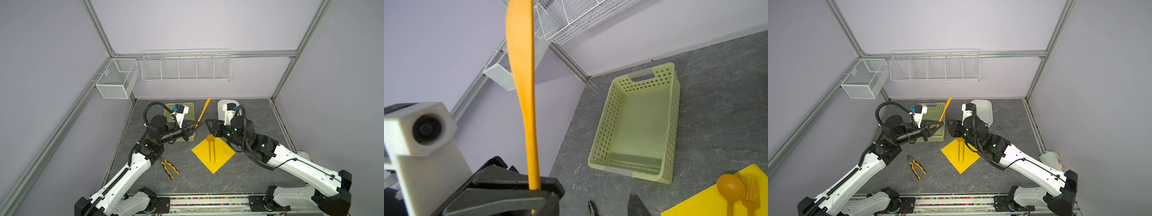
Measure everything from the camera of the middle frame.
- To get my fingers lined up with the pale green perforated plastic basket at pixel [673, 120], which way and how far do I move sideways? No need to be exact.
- 197 millimetres to the right
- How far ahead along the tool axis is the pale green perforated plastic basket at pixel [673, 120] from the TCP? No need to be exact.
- approx. 287 millimetres
